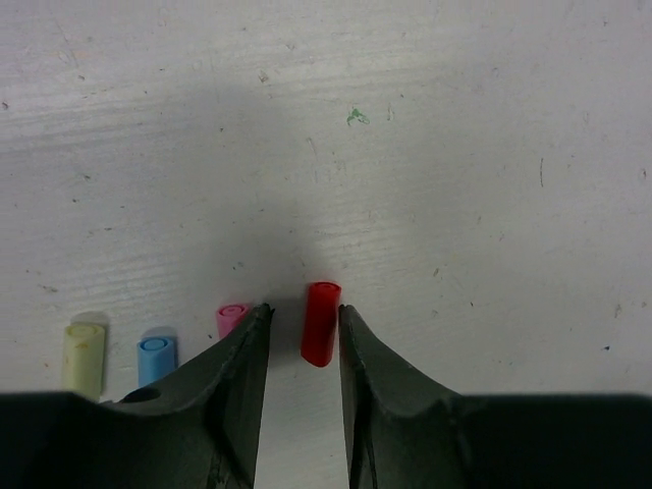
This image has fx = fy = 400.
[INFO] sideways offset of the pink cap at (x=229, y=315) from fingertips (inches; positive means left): 1.1
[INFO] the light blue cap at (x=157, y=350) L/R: left
